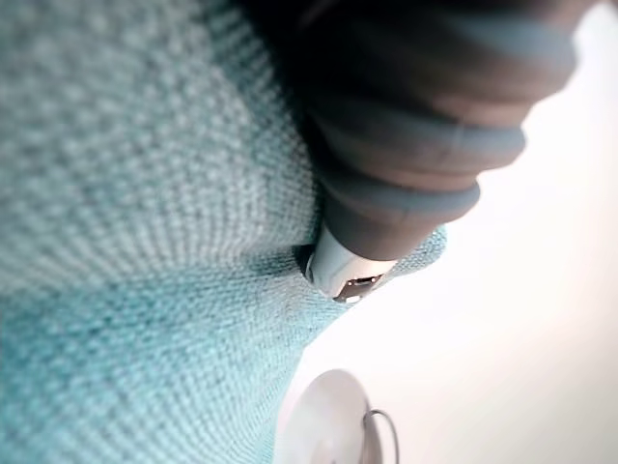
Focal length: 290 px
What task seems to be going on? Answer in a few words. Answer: Pressing against or gripping soft material
What depth does the camera see the knitted cloth @ 126,241 at? Answer: 0.059 m
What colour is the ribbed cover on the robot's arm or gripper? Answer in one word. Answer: Black
what is distance between pixel 305,106 and pixel 204,412 Answer: 0.089 m
Need depth of pixel 440,158 from the camera. Answer: 0.058 m
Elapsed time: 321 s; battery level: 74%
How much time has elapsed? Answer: 321 s
Measure pixel 150,343 to the knitted cloth @ 126,241, straight line. Answer: 0.027 m
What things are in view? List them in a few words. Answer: Woven fabric, ribbed dark part with metallic tip, pale round object, thin curved loop
